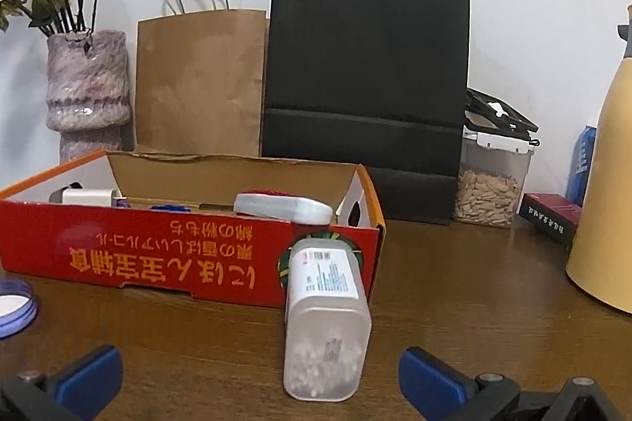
Query: To spot the red cardboard box at (211, 253) near the end of an edge-to-edge sweep of the photo, should the sweep begin at the left or right edge?
Result: Right.
Query: Which way should the red cardboard box at (211, 253) be pushed to move it toward the middle of the photo, right or left?
Result: Right.
Query: Suppose the robot wants the brown paper bag at (198, 62) dead centre in its view. Should it rotate the camera right or left?
Result: Left.
